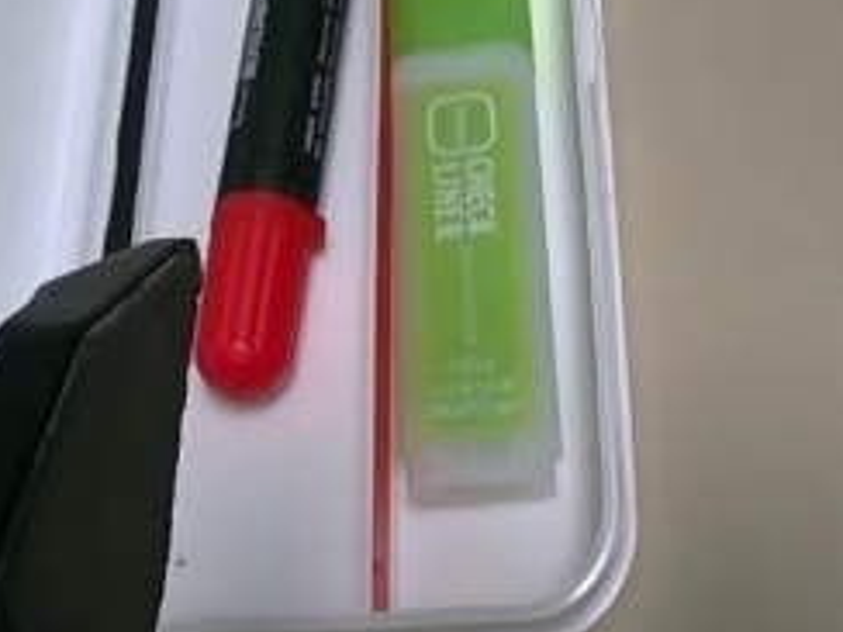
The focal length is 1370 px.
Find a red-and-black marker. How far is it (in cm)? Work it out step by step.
Position in the image: (264, 236)
Endpoints: (235, 88), (334, 102)
Size in pixels = sqrt((334 - 235)**2 + (102 - 88)**2) = 100 px
True size ~ 1.8 cm
Distance from the camera = focal length * true size / size in pixels = 1370 * 1.8 / 100 = 24.7 cm
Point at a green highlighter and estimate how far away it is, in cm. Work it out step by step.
Position in the image: (481, 412)
Endpoints: (397, 203), (541, 194)
Size in pixels = sqrt((541 - 397)**2 + (203 - 194)**2) = 144 px
True size ~ 2.4 cm
Distance from the camera = focal length * true size / size in pixels = 1370 * 2.4 / 144 = 22.8 cm
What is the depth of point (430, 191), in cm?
22.9
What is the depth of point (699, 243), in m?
0.231
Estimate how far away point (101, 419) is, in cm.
10.3
